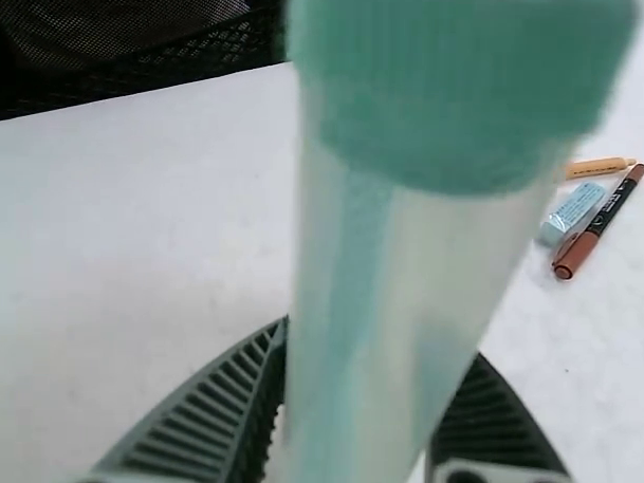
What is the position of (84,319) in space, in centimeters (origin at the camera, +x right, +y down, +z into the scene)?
(-13.7, 4.5, 27.7)

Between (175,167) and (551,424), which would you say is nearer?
(551,424)

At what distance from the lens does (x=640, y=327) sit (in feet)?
0.81

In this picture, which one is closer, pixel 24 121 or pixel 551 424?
pixel 551 424

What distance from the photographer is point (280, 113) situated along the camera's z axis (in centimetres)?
37.4

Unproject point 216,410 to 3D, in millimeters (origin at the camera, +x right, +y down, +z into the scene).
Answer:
(-20, 32, 92)

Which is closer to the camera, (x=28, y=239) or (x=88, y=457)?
(x=88, y=457)

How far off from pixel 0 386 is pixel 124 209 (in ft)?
0.42

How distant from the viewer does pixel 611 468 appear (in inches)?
8.17

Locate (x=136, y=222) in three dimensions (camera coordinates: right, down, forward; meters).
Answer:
(-0.123, -0.013, 0.319)

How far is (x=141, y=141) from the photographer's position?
37.1cm

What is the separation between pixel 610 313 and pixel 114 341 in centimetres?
26.7

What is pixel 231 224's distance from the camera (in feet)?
1.01

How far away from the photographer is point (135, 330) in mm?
269

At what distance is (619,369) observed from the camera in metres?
0.23

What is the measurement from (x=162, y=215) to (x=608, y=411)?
0.28 meters

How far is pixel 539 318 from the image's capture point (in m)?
0.26

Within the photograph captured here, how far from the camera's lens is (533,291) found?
26.6 centimetres

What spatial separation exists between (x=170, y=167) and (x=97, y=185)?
0.05 metres

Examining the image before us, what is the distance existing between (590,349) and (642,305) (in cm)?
4.2

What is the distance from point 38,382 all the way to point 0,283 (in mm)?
82
